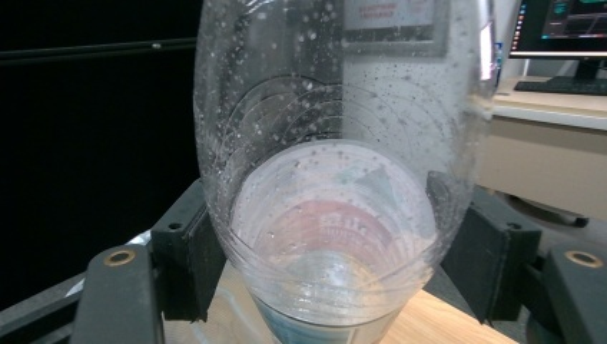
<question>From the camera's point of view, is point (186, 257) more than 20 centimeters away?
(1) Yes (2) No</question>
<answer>(2)</answer>
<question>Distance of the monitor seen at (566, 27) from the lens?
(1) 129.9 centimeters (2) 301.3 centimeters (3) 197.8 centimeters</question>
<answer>(1)</answer>
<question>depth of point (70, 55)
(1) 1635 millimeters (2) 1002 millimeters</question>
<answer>(2)</answer>
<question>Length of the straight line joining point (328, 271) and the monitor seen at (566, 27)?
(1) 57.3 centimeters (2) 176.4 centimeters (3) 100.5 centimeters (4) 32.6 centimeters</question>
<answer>(2)</answer>
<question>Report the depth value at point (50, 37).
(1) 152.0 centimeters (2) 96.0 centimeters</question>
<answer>(2)</answer>
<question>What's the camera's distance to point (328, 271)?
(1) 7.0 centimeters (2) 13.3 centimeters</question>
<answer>(1)</answer>
